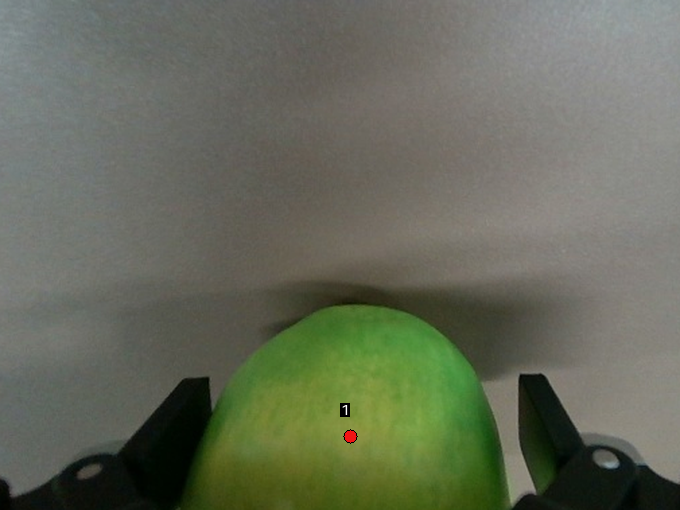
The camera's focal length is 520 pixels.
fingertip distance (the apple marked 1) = 0.06 metres
